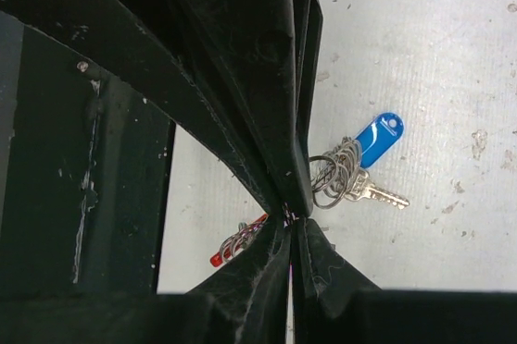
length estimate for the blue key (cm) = 3.6
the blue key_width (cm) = 2.2
